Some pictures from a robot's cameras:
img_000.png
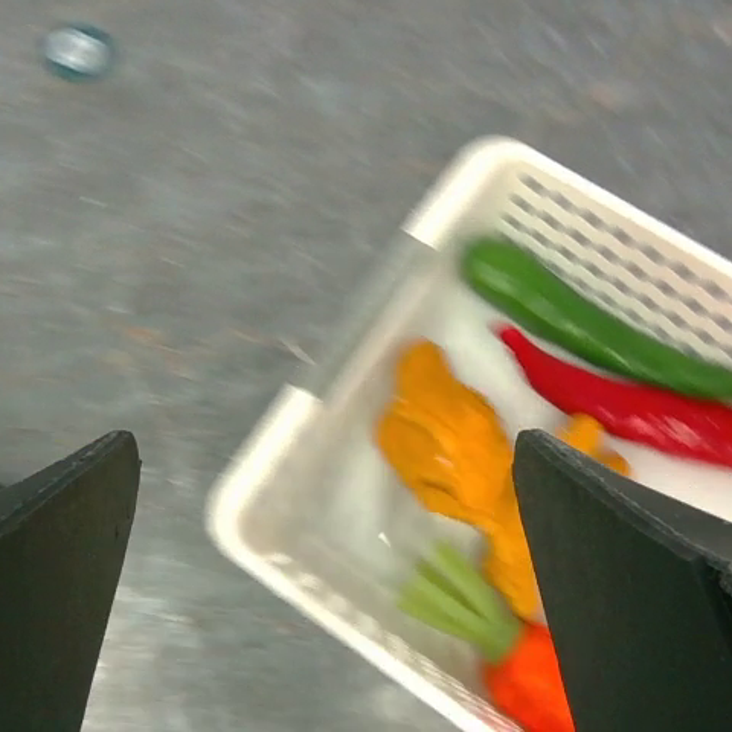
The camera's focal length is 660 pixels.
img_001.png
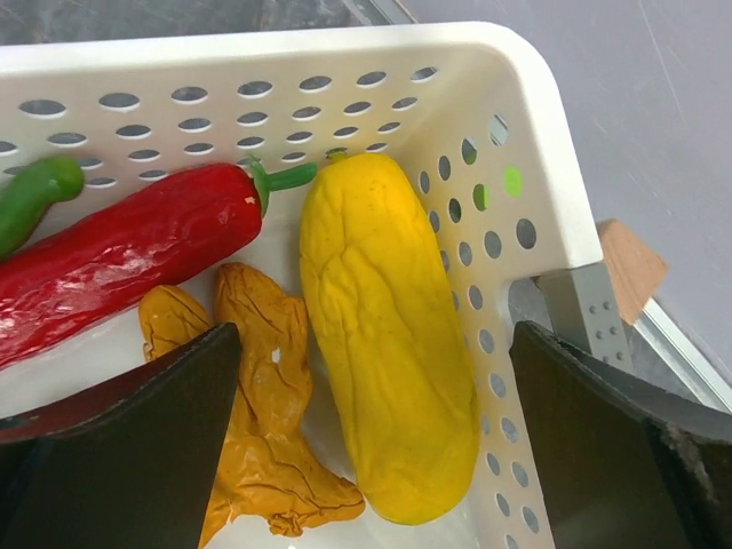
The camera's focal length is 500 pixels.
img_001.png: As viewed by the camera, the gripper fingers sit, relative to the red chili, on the right.
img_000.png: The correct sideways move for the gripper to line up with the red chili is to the right.
